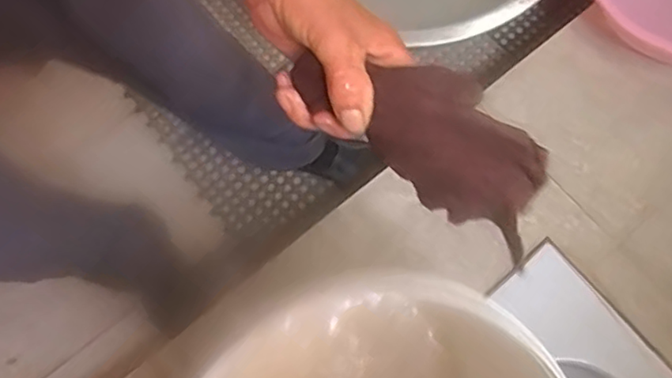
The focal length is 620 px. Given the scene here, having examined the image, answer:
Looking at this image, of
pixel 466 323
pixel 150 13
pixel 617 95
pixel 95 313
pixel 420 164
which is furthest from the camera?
pixel 95 313

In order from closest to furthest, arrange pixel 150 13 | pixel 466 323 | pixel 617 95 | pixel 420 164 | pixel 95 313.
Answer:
pixel 420 164 < pixel 150 13 < pixel 466 323 < pixel 617 95 < pixel 95 313

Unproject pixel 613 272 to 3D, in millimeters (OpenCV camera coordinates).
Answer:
(374, 113, 794)

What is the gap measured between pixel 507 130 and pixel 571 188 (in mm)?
567

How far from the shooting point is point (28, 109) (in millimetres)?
1115

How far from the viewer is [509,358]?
730 mm

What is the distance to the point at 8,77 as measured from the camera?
1106 mm

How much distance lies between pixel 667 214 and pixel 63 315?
37.56 inches

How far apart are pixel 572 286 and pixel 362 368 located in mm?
296

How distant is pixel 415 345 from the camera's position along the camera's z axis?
0.76 meters

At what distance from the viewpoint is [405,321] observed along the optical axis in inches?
30.06

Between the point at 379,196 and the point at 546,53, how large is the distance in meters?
0.33

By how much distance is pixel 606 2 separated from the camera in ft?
2.60

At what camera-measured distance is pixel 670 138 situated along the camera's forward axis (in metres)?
0.81

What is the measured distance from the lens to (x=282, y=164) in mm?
921

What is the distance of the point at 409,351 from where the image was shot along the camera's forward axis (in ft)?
2.48

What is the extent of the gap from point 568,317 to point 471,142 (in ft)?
1.85

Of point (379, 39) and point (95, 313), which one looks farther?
point (95, 313)

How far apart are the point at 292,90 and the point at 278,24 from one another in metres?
0.04

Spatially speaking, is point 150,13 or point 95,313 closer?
point 150,13

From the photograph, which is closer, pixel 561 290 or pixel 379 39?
pixel 379 39

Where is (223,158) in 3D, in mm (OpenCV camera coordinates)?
(-186, -54, 1086)

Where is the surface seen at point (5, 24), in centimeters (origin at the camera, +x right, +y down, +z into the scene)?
(-25.5, -13.0, 51.7)
